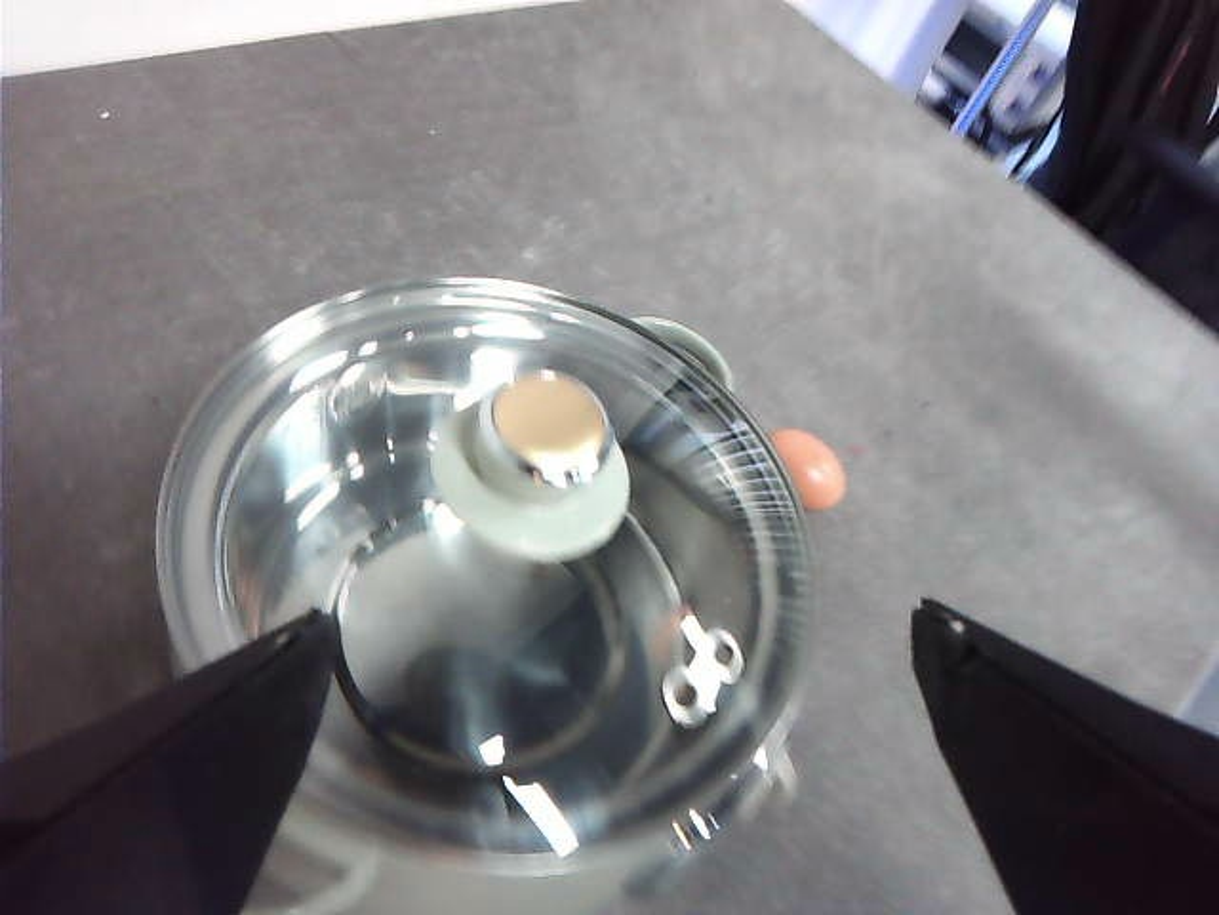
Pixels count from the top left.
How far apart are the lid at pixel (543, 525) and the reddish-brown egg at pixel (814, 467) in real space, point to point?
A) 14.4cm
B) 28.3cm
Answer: B)
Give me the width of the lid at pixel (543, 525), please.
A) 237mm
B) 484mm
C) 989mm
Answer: A)
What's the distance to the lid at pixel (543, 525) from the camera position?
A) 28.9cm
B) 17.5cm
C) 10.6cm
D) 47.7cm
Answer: A)
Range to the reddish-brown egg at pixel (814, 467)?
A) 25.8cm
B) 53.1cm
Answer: B)
